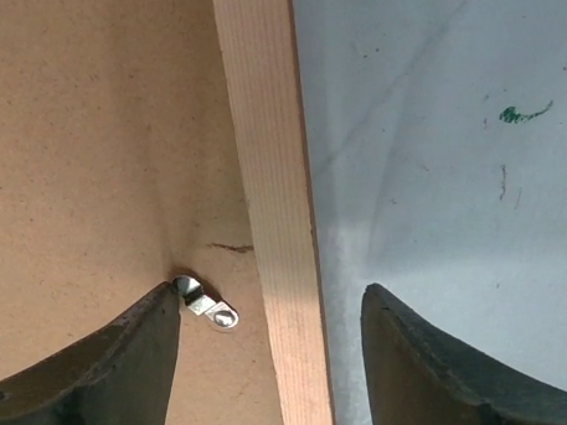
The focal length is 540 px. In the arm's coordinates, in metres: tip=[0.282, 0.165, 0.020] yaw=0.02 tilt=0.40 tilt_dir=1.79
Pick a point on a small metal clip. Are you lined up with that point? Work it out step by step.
Small metal clip: pixel (202, 305)
Spot straight below the gripper: (269, 294)
Error right in the picture ≈ -0.021 m
Error up in the picture ≈ -0.010 m
Picture right, in the arm's axes = (cos(yaw), sin(yaw)) = (cos(0.02), sin(0.02)) = (1.000, 0.020)
Picture up, in the arm's axes = (-sin(yaw), cos(yaw)) = (-0.020, 1.000)
Move = error right × picture right + error up × picture up = -0.021 × (1.000, 0.020) + (-0.010) × (-0.020, 1.000) = (-0.021, -0.010) m
Target = tip + move = (0.282, 0.165) + (-0.021, -0.010) = (0.261, 0.155) m
Distance to move = √((-0.021)² + (-0.010)²) = 0.023 m
Lined up (within 0.02 m)? 0.023 ≥ 0.02, so no
